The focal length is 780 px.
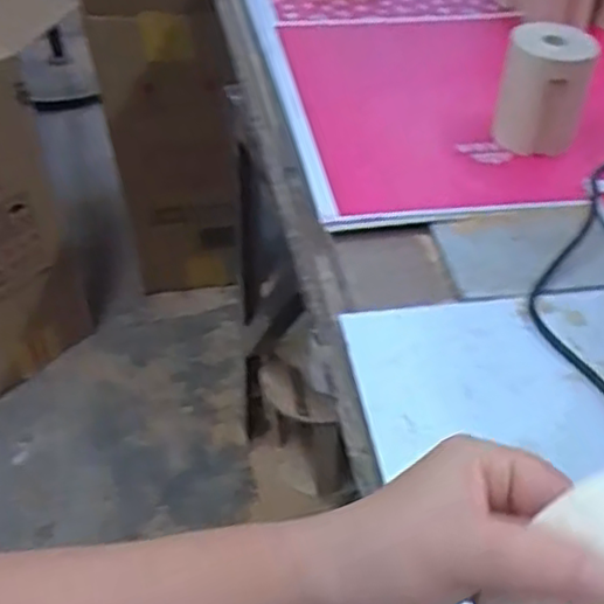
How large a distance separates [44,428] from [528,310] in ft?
3.333

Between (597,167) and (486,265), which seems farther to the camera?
(597,167)

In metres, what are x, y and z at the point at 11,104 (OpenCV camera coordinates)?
(-0.428, -0.291, 1.199)

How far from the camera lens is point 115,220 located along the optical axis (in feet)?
5.138

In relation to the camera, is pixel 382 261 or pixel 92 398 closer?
pixel 382 261

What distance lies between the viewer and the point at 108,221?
157.6 centimetres

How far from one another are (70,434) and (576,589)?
49.76 inches

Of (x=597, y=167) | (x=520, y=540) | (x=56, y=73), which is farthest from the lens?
(x=56, y=73)

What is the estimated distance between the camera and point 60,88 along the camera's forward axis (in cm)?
225.5

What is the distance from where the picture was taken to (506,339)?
1.858 feet

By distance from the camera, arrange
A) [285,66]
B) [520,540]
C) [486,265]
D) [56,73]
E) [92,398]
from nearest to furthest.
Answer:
[520,540]
[486,265]
[285,66]
[92,398]
[56,73]

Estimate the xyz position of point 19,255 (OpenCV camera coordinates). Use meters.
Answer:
(-0.461, -0.076, 1.320)

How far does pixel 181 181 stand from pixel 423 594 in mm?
1338

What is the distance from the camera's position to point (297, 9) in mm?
1036

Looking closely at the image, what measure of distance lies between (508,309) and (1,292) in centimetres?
100.2

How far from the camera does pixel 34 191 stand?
1.282 m

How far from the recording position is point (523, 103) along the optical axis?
72.9 centimetres

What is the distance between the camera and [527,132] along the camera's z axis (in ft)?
2.436

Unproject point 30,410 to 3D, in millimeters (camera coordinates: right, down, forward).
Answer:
(-464, 187, 1375)

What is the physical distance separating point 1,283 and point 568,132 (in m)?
0.964

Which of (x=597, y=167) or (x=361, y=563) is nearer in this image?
(x=361, y=563)

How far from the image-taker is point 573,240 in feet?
2.114

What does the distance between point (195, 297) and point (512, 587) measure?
4.638 ft
